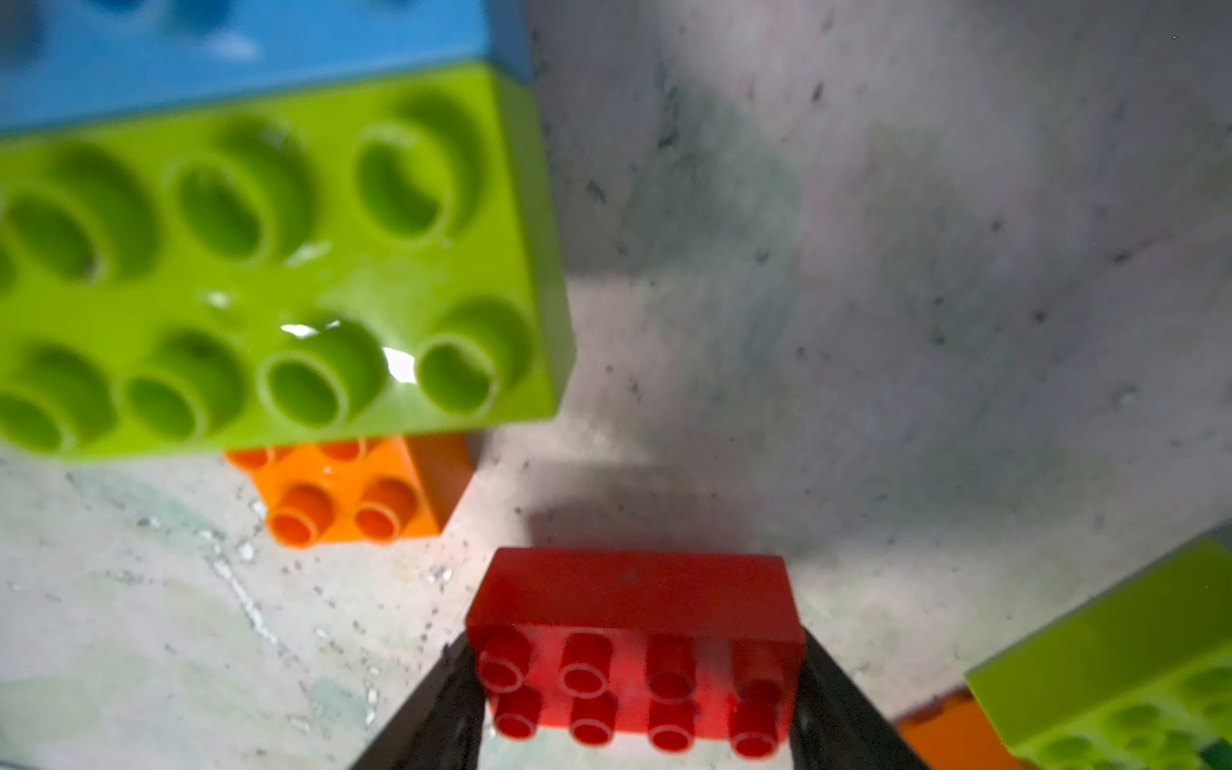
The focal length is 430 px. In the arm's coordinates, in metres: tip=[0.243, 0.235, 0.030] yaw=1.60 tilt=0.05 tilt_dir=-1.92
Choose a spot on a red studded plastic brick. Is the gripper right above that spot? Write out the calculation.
Red studded plastic brick: pixel (656, 645)
Going straight down, the gripper lands at: (624, 644)
Error right in the image ≈ 0.006 m
Error up in the image ≈ 0.016 m
Image right, in the arm's axes = (cos(yaw), sin(yaw)) = (cos(1.60), sin(1.60)) = (-0.029, 1.000)
Image up, in the arm's axes = (-sin(yaw), cos(yaw)) = (-1.000, -0.029)
Move = error right * image right + error up * image up = 0.006 * (-0.029, 1.000) + 0.016 * (-1.000, -0.029) = (-0.016, 0.006) m
Target = tip + move = (0.243, 0.235) + (-0.016, 0.006) = (0.227, 0.241) m
Length of the move = sqrt((-0.016)^2 + 0.006^2) = 0.017 m
Lined up (within 0.02 m)? 0.017 < 0.02, so yes
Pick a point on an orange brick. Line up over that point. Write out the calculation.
Orange brick: pixel (378, 490)
Going straight down, the gripper lands at: (624, 644)
Error right in the image ≈ -0.044 m
Error up in the image ≈ 0.039 m
Image right, in the arm's axes = (cos(yaw), sin(yaw)) = (cos(1.60), sin(1.60)) = (-0.029, 1.000)
Image up, in the arm's axes = (-sin(yaw), cos(yaw)) = (-1.000, -0.029)
Move = error right * image right + error up * image up = -0.044 * (-0.029, 1.000) + 0.039 * (-1.000, -0.029) = (-0.038, -0.045) m
Target = tip + move = (0.243, 0.235) + (-0.038, -0.045) = (0.205, 0.190) m
Length of the move = sqrt((-0.038)^2 + (-0.045)^2) = 0.059 m
Already lined up (within 0.02 m)? 0.059 >= 0.02, so no
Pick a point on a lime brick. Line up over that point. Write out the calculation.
Lime brick: pixel (280, 268)
Going straight down, the gripper lands at: (624, 644)
Error right in the image ≈ -0.032 m
Error up in the image ≈ 0.080 m
Image right, in the arm's axes = (cos(yaw), sin(yaw)) = (cos(1.60), sin(1.60)) = (-0.029, 1.000)
Image up, in the arm's axes = (-sin(yaw), cos(yaw)) = (-1.000, -0.029)
Move = error right * image right + error up * image up = -0.032 * (-0.029, 1.000) + 0.080 * (-1.000, -0.029) = (-0.079, -0.034) m
Target = tip + move = (0.243, 0.235) + (-0.079, -0.034) = (0.164, 0.201) m
Length of the move = sqrt((-0.079)^2 + (-0.034)^2) = 0.086 m
Already lined up (within 0.02 m)? 0.086 >= 0.02, so no
